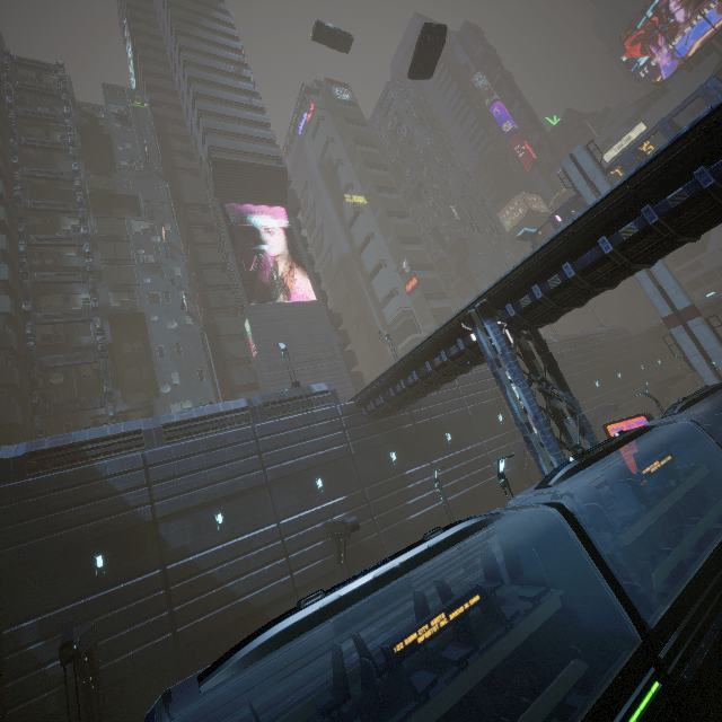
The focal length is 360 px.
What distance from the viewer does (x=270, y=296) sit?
63906mm

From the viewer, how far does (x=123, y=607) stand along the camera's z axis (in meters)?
16.8

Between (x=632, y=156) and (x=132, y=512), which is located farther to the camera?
(x=632, y=156)

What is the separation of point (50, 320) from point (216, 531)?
2398cm

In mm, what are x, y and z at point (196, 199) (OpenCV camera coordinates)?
(-20660, -20376, 45438)

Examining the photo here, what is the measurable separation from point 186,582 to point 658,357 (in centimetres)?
6295

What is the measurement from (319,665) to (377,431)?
45.3 ft

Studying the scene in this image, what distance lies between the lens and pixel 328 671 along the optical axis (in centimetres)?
1489

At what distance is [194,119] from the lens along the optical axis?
45.8m

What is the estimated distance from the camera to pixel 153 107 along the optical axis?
4862 centimetres

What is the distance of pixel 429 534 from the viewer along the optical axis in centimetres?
736

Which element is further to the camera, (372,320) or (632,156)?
(372,320)

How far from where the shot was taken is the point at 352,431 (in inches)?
1010

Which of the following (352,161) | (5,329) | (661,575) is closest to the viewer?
(661,575)

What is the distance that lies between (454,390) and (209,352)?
2432 centimetres

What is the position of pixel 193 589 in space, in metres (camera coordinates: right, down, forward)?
(-8.43, 11.49, 18.16)

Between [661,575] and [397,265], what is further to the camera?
[397,265]

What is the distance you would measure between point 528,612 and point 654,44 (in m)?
118

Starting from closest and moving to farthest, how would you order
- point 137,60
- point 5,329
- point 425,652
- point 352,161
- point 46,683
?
point 425,652
point 46,683
point 5,329
point 137,60
point 352,161

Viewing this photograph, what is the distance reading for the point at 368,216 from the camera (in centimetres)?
6756

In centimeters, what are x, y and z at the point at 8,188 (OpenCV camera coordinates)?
(-3329, -1625, 3409)

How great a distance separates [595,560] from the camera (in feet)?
25.5

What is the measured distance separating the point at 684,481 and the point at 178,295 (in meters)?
40.6
